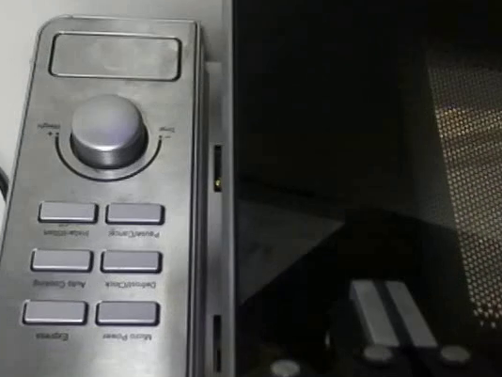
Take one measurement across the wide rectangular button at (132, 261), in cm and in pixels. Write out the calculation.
Actual span ≈ 2.3 cm
Opposite edges: (101, 261), (161, 262)
Apparent span = sqrt((161 - 101)^2 + (262 - 261)^2) = 60 px
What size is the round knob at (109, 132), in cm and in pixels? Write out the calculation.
Actual span ≈ 3.0 cm
Opposite edges: (71, 132), (145, 132)
Apparent span = 145 - 71 = 74 px
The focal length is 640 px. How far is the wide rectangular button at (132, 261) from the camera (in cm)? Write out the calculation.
Distance = focal length * actual span / apparent span = 640 * 2.3 / 60 = 24.5 cm
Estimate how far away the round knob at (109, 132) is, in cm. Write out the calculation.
Distance = focal length * actual span / apparent span = 640 * 3.0 / 74 = 25.9 cm
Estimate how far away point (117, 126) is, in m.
0.271
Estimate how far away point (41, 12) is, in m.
0.328
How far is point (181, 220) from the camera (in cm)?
26.5
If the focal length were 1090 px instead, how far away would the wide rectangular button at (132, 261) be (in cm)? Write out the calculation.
Distance = focal length * actual span / apparent span = 1090 * 2.3 / 60 = 41.8 cm
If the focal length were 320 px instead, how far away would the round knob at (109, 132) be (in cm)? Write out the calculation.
Distance = focal length * actual span / apparent span = 320 * 3.0 / 74 = 13.0 cm
